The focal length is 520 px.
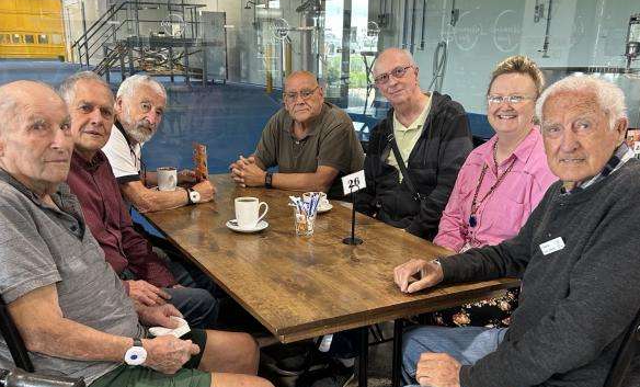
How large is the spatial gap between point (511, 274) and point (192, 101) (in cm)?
307

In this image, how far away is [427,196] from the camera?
236 centimetres

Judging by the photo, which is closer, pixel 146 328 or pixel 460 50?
pixel 146 328

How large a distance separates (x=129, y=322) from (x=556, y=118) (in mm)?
1253

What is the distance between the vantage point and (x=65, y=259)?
1.25 m

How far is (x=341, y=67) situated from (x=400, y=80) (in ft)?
10.7

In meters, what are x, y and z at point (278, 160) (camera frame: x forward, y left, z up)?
(2.99, 0.24, 0.19)

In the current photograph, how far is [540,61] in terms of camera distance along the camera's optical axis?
5.37 m

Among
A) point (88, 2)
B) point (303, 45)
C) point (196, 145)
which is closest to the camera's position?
point (196, 145)

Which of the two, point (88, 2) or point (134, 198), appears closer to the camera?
point (134, 198)

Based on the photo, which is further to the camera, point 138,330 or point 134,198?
point 134,198

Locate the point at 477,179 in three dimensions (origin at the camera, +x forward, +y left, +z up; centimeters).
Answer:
(204, -61, 6)

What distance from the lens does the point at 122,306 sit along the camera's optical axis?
1418 millimetres

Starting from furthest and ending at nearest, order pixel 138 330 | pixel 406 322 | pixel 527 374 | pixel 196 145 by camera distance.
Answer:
pixel 196 145 > pixel 406 322 > pixel 138 330 > pixel 527 374

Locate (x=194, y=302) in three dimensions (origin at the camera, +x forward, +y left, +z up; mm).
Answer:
(1971, 476, -411)

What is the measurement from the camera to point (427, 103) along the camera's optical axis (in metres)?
2.46

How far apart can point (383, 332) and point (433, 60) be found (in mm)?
3925

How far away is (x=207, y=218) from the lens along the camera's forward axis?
210 cm

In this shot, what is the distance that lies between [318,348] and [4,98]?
164cm

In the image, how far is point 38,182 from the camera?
1.29m

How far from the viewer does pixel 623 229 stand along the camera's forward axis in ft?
3.67

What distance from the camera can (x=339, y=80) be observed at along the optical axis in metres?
5.60

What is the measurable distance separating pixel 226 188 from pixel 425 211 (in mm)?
1016
